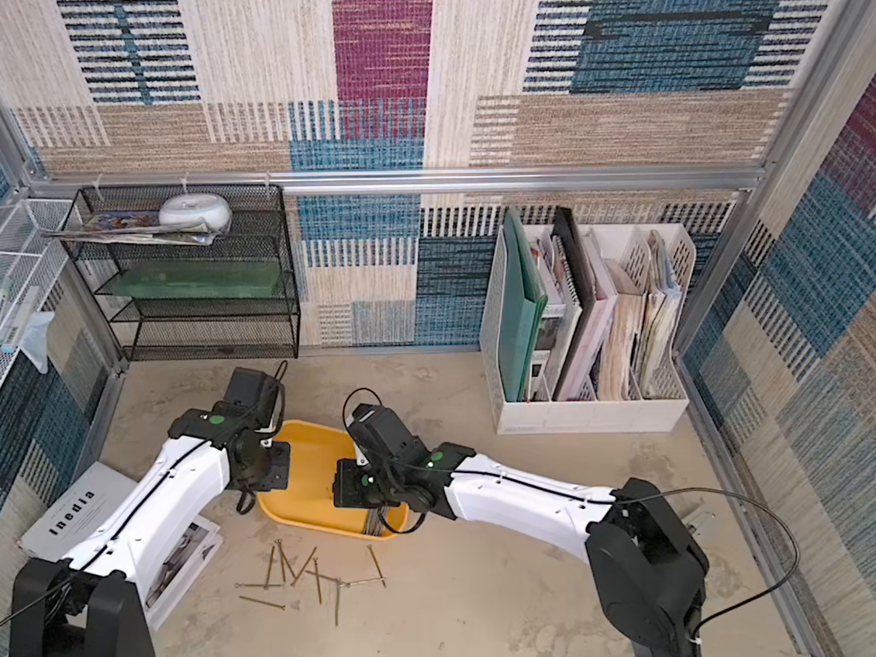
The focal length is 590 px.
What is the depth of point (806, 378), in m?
0.91
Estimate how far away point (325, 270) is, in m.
1.12
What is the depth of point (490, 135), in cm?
92.0
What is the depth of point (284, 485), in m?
0.79
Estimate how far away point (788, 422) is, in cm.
95.4
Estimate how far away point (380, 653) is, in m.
0.85
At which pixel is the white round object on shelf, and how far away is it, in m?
(212, 211), 0.901 m
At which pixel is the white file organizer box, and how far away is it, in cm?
(581, 323), 90.1 cm
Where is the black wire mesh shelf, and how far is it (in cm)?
(176, 271), 109.5 cm
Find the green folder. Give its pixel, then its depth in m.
(520, 297), 0.866 m
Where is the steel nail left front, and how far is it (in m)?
(253, 599), 0.900 m
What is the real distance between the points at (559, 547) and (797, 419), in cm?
61.4
